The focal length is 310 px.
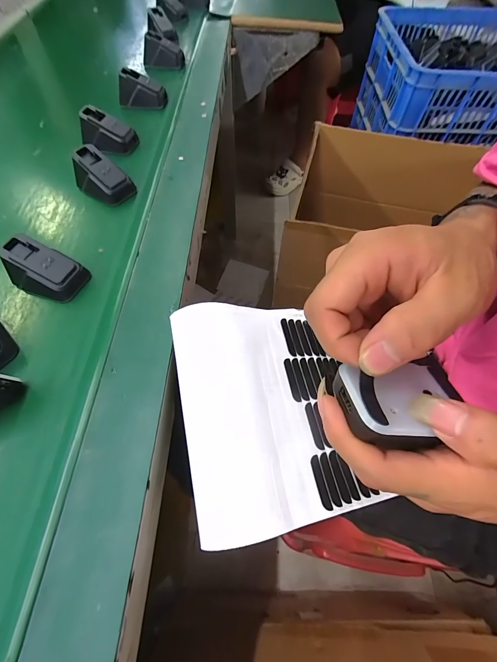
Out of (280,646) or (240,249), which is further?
(240,249)

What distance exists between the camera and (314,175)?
2.635 ft

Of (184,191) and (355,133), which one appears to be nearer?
(184,191)

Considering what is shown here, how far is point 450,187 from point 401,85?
0.871 feet

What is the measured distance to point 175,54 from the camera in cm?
53.8

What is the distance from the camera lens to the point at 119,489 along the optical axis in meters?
0.210

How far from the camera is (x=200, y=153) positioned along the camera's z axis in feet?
1.332

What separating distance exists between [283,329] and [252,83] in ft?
2.569

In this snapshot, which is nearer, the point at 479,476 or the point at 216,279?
the point at 479,476

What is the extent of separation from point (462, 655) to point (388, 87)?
1113 millimetres

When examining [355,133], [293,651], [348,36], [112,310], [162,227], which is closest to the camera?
[112,310]

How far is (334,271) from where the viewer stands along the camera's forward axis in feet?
0.507

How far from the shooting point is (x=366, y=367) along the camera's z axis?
0.148 metres

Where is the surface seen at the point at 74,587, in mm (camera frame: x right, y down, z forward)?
(-105, 155, 186)

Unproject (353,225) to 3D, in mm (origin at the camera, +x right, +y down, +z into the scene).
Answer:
(315, -318, 918)

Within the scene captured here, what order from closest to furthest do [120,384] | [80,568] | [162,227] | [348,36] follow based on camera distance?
1. [80,568]
2. [120,384]
3. [162,227]
4. [348,36]

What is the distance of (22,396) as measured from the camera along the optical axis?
0.247 m

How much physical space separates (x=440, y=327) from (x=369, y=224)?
86.8 cm

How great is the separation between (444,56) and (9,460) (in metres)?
1.112

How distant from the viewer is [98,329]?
27.7cm

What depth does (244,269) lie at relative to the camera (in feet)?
3.917

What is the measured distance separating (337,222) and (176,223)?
0.709m

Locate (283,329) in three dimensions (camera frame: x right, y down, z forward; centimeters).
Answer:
(3.2, -0.2, 28.4)
